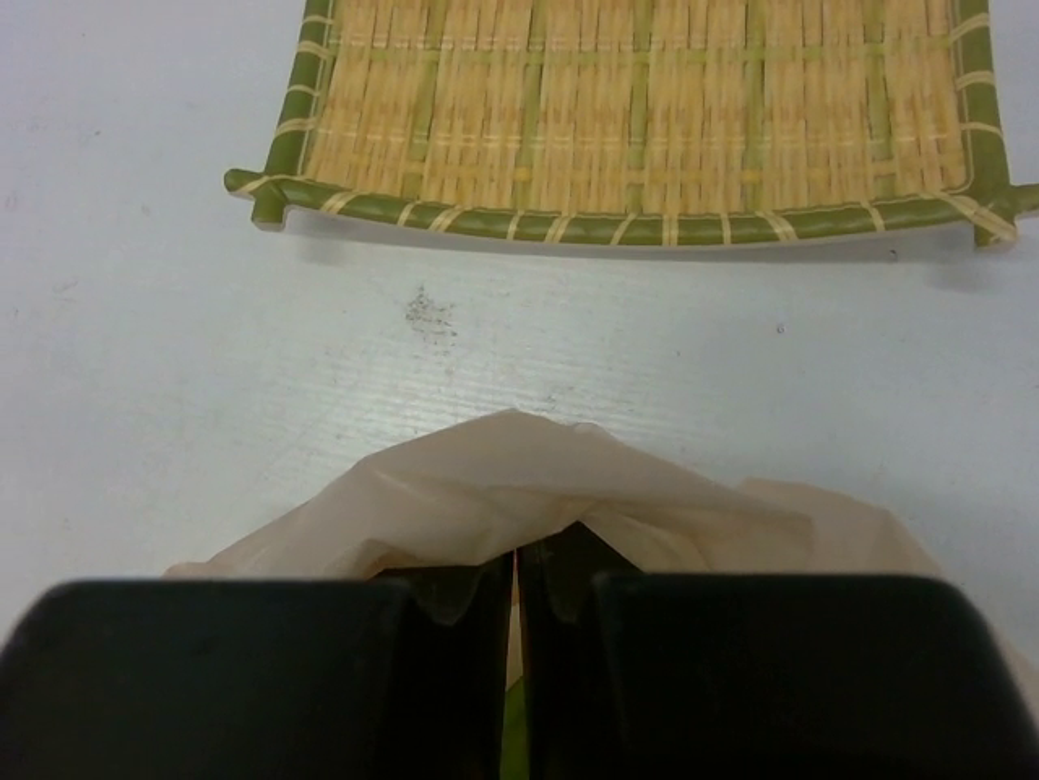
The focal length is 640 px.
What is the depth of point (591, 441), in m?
0.18
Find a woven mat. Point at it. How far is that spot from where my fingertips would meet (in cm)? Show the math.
Where the fingertips would meet: at (514, 477), depth ≈ 14.9 cm
Woven mat: at (651, 112), depth ≈ 19.5 cm
Ahead = object depth - fingertip depth = 19.5 - 14.9 = 4.6 cm
Right of the fingertips ≈ 4.2 cm
Down from the fingertips ≈ -10.5 cm
Total distance = sqrt(ahead^2 + right^2 + down^2) = sqrt(4.6^2 + 4.2^2 + (-10.5)^2) = 12.2 cm
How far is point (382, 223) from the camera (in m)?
0.19
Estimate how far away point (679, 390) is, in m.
0.19
